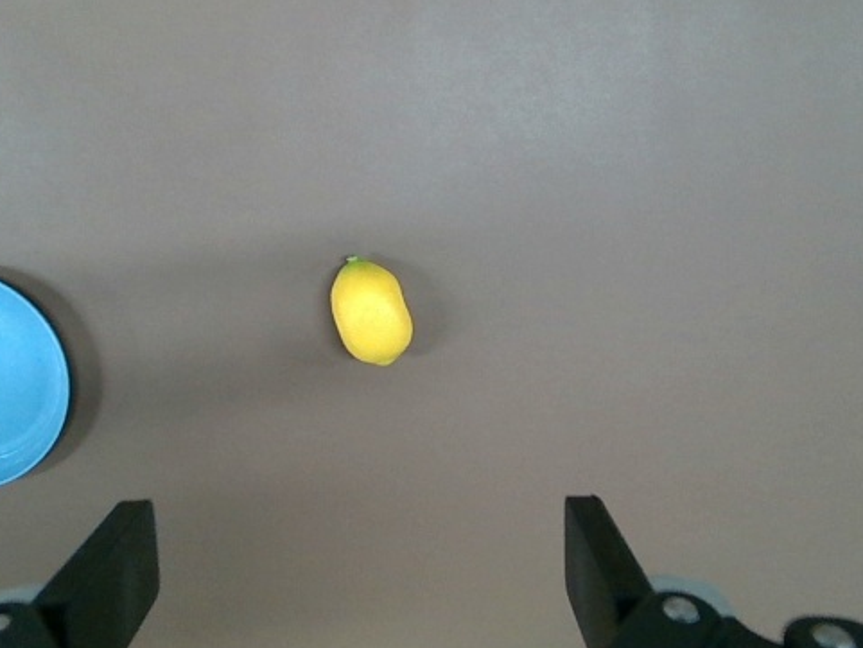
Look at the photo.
- Do you know how far the fingertips are from the lemon (cm)? Answer in JSON.
- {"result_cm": 38.7}
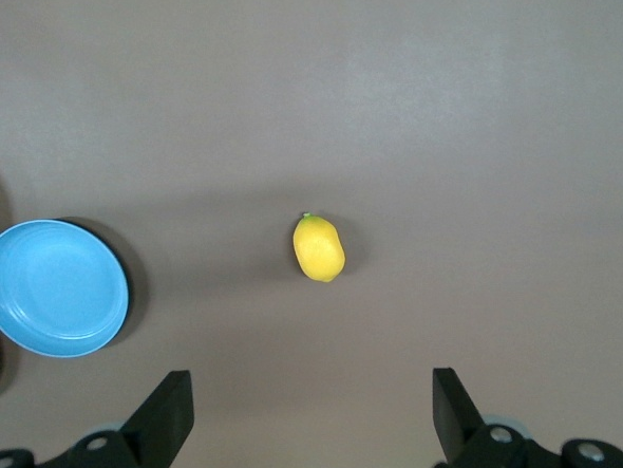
- Do you know how far the fingertips are from the lemon (cm)? Answer in JSON.
- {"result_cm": 34.5}
